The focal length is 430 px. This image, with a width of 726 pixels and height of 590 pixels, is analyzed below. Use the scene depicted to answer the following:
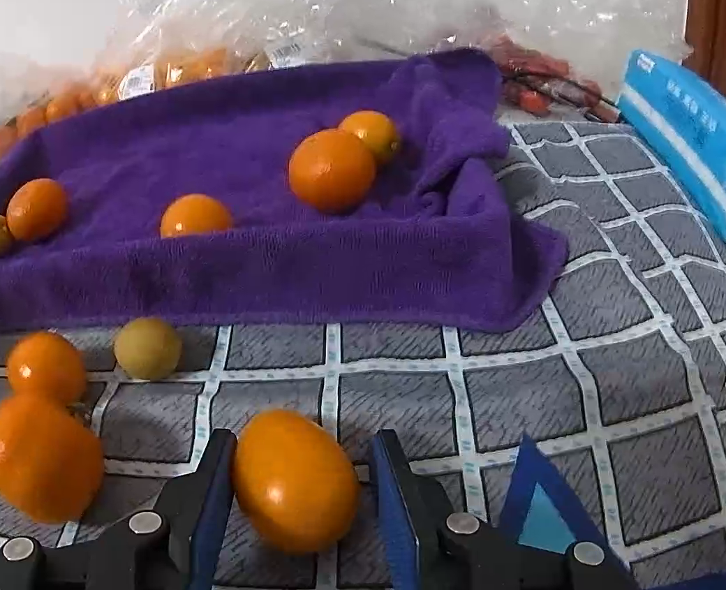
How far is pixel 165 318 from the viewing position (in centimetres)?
15.5

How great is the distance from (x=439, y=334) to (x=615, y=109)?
0.298 meters

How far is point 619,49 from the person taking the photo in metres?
0.317

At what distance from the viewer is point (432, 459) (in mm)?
119

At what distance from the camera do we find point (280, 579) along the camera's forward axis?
9.4cm

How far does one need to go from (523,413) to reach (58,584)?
0.131m

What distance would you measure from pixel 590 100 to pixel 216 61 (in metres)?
0.335

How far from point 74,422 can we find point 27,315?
8.6cm

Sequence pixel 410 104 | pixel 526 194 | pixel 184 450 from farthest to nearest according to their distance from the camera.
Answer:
pixel 410 104 → pixel 526 194 → pixel 184 450

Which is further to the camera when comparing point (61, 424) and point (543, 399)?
point (543, 399)

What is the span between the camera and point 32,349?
121 millimetres

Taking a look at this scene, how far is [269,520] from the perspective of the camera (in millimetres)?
90

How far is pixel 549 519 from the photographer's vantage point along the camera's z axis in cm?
10.2

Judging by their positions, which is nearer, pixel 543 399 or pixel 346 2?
pixel 543 399

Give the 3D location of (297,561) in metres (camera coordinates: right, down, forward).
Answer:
(-0.016, 0.070, 0.098)

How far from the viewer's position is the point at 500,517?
10.5 centimetres

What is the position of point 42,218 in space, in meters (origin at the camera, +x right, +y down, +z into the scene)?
(-0.182, -0.049, 0.196)

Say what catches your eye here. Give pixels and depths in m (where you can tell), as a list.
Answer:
- purple towel (226,278): 0.147 m
- blue tissue pack (715,166)
- yellowish fruit (147,348): 0.134 m
